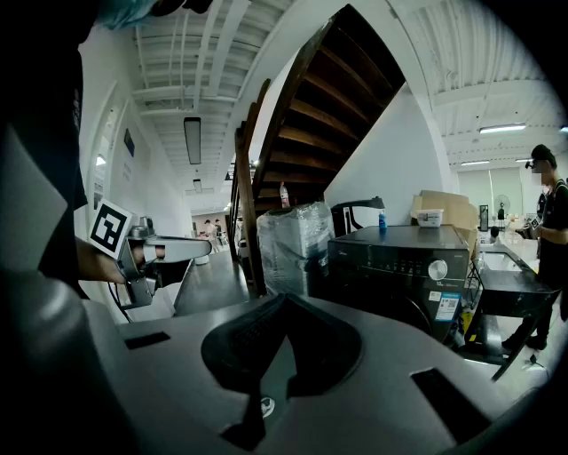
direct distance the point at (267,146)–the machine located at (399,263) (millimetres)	1407
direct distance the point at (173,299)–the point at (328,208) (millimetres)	2269
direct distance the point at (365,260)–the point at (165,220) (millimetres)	2893
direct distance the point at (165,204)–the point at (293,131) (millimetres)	2537
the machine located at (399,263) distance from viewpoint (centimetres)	38
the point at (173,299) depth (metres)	1.38
